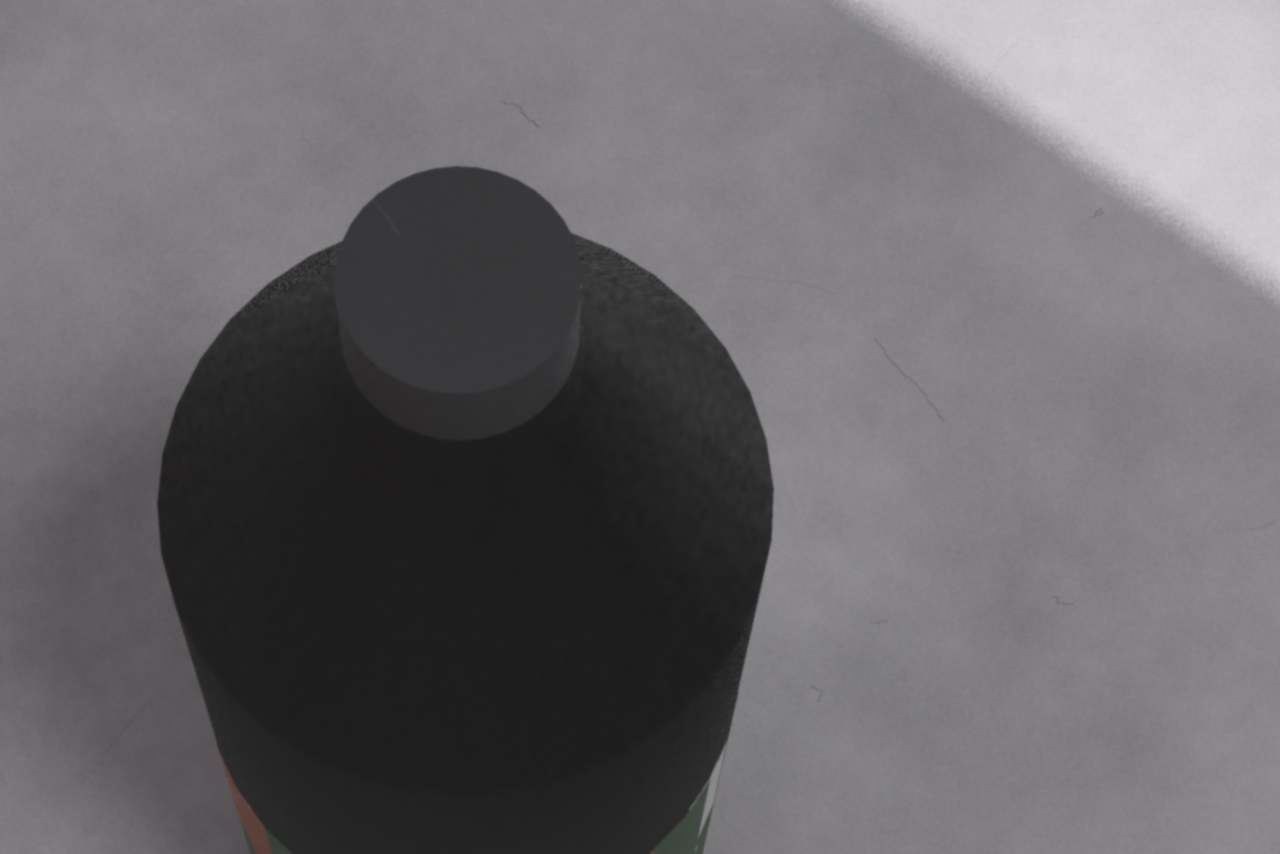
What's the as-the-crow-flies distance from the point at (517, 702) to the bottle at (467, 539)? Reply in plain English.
The point at (517, 702) and the bottle at (467, 539) are 3.1cm apart.
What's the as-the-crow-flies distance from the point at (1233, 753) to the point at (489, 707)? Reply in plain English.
The point at (1233, 753) and the point at (489, 707) are 29.9cm apart.
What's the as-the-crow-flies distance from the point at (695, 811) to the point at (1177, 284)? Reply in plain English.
The point at (695, 811) and the point at (1177, 284) are 24.5cm apart.
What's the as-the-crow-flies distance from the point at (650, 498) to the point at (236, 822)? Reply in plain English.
The point at (650, 498) and the point at (236, 822) are 27.5cm apart.
